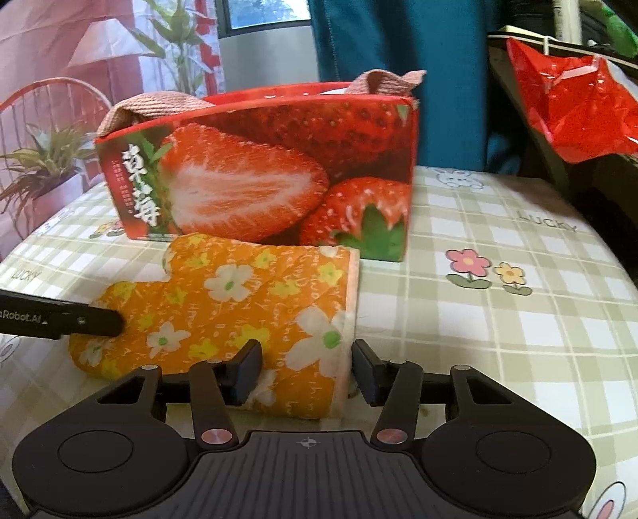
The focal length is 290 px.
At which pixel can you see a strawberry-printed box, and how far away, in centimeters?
[259, 172], 21.1 centimeters

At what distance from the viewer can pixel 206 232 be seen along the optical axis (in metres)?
0.26

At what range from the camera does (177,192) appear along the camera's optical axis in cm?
24.3

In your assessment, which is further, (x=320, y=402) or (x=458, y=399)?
(x=320, y=402)

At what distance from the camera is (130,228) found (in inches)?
11.59

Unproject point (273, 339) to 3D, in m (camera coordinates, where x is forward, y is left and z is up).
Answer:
(0.152, 0.016, -0.031)

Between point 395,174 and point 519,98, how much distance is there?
50.9 centimetres

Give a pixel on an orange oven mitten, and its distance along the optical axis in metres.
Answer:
(239, 296), 0.196 metres

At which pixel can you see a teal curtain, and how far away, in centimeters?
[379,40], 34.0 centimeters

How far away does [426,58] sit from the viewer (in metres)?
0.33

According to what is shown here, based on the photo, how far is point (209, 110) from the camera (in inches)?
7.36

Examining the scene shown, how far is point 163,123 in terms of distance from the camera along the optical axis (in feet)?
0.66

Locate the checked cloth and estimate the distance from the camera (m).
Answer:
(499, 319), 0.176 m

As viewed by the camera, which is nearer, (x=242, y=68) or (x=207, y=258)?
(x=207, y=258)

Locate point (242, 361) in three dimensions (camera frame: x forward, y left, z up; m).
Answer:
(0.107, 0.023, -0.031)

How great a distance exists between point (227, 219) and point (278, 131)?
0.09 meters

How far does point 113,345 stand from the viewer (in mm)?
168

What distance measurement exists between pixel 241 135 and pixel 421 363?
0.19 metres

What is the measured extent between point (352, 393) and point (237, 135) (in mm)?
185

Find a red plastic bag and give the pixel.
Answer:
[570, 108]

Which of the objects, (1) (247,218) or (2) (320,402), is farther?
(1) (247,218)

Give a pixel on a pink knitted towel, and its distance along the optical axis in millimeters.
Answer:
(160, 106), 201 millimeters

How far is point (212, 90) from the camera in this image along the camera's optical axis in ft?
2.80
